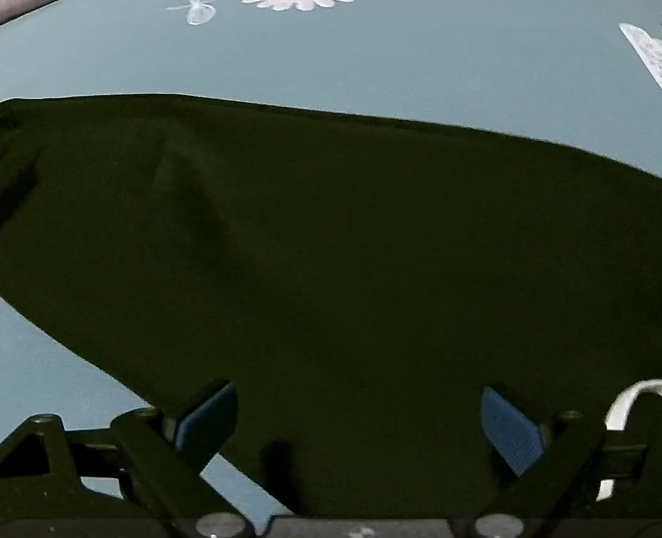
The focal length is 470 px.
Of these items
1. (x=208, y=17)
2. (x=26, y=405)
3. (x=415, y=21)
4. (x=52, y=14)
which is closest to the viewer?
(x=26, y=405)

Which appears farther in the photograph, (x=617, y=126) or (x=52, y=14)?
(x=52, y=14)

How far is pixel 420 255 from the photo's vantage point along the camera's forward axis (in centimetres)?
23.9

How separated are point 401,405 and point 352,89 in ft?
0.805

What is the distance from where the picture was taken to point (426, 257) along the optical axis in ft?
0.780

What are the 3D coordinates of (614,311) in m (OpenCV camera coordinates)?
(0.138, 0.020, 0.200)

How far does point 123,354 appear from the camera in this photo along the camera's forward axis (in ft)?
0.776

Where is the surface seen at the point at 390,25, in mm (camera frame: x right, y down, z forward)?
(53, -231, 403)

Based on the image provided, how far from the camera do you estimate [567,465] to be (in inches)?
2.69

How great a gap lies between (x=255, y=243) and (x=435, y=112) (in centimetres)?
16.1

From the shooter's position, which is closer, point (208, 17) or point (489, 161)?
point (489, 161)

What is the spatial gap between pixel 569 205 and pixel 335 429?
6.78 inches

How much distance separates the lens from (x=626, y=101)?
0.307m

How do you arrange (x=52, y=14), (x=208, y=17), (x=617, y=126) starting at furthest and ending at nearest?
(x=52, y=14) → (x=208, y=17) → (x=617, y=126)

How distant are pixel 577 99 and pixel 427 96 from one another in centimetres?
11.9

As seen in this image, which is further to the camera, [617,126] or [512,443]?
[617,126]

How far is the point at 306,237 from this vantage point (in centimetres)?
25.8

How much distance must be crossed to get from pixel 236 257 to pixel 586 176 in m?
0.209

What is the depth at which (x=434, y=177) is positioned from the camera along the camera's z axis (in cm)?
26.7

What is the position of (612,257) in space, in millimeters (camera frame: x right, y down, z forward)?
(146, -7, 213)

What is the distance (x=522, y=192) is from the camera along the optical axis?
24.8 centimetres

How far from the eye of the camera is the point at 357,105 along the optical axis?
33.2 centimetres

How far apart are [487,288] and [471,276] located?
0.010 meters
